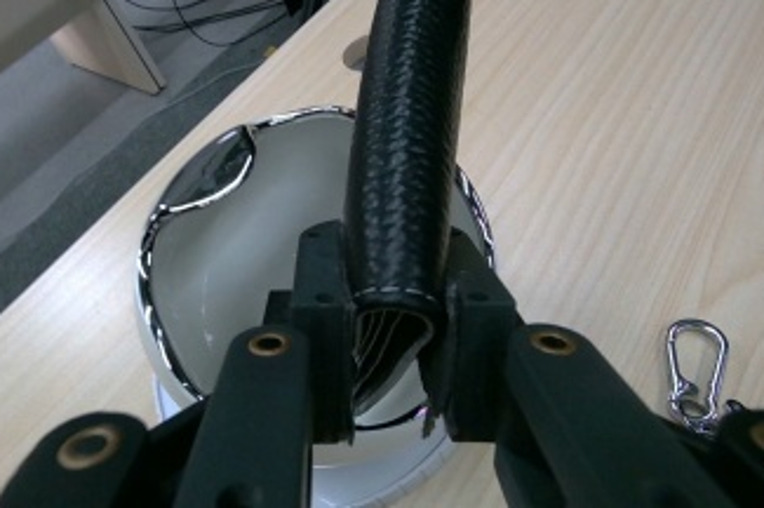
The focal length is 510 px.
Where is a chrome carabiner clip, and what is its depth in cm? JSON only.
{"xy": [692, 408], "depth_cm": 19.8}
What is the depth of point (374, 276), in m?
0.09
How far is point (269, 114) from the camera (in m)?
0.37
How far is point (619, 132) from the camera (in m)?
0.28
